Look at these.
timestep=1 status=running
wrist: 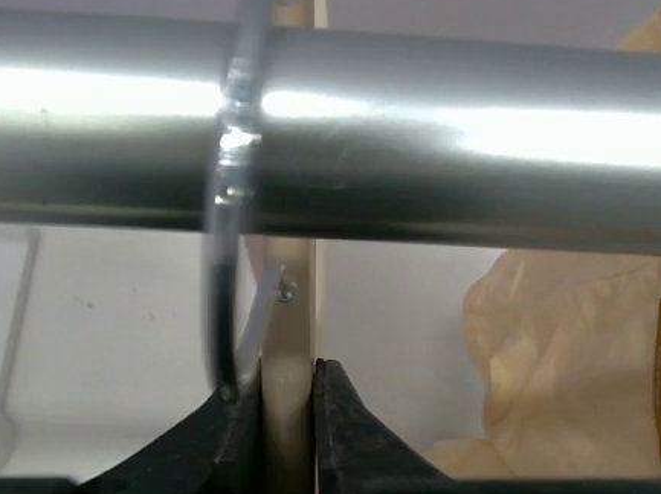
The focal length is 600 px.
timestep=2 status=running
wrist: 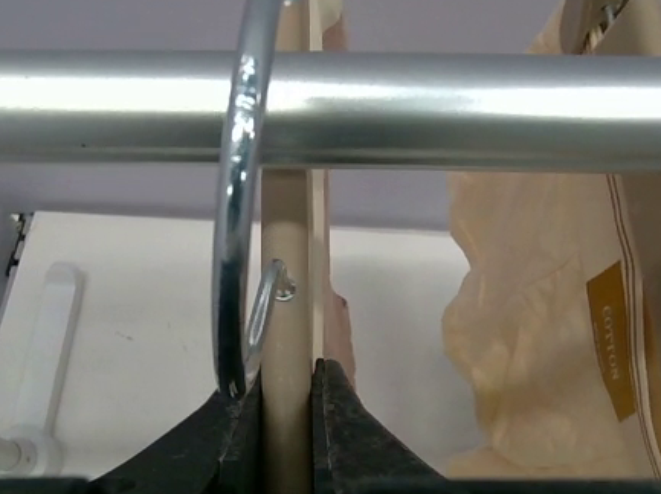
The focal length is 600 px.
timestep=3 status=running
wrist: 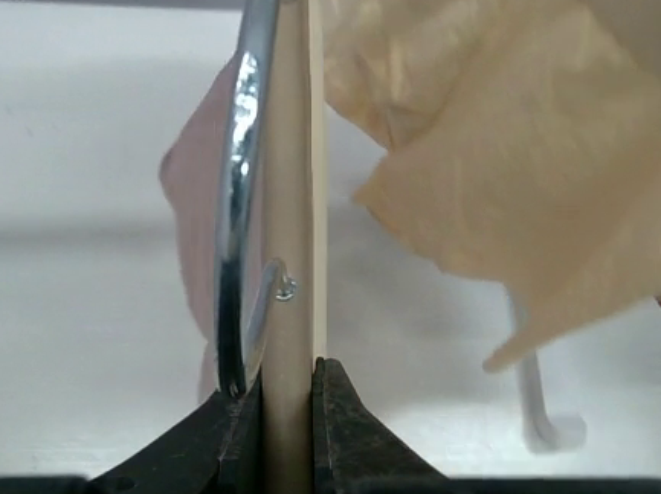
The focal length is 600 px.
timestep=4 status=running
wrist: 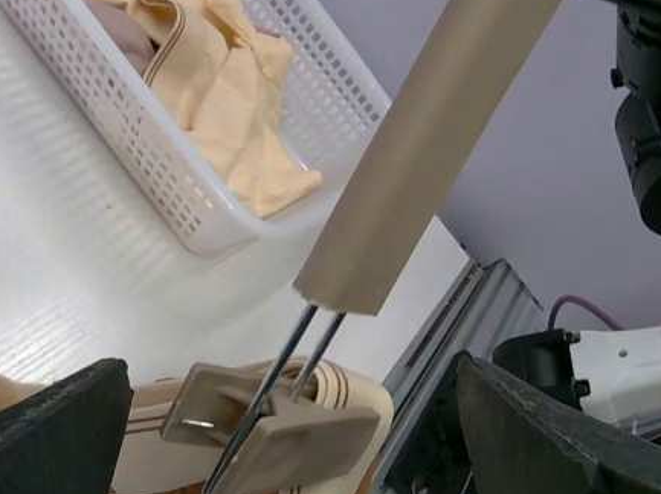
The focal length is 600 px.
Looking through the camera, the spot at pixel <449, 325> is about 65.4 cm away.
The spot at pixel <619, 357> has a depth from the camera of 44.8 cm.
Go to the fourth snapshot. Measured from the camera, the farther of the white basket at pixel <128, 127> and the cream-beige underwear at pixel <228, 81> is the cream-beige underwear.
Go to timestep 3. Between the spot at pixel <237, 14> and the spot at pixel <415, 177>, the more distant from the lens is the spot at pixel <237, 14>.
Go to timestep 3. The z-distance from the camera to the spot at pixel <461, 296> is 49.5 cm.
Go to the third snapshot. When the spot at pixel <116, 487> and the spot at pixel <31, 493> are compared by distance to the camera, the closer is the spot at pixel <31, 493>.
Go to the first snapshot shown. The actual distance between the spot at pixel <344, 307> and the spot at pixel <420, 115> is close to 44.0 cm.
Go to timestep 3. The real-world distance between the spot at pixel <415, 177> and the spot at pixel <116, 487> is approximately 27.8 cm.
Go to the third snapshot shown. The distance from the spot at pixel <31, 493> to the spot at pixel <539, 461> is 47.7 cm.
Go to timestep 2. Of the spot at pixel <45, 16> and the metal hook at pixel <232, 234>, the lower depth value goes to the metal hook at pixel <232, 234>.
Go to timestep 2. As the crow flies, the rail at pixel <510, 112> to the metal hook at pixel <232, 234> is 5.0 cm.
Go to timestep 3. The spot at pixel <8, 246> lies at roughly 45.5 cm from the camera.
